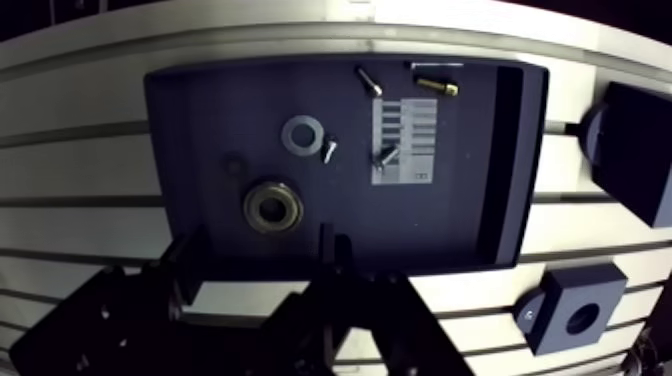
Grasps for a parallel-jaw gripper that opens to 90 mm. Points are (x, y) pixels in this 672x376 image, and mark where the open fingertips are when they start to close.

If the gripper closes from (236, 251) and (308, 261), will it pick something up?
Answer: No

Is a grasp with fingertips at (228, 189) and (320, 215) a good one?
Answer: Yes

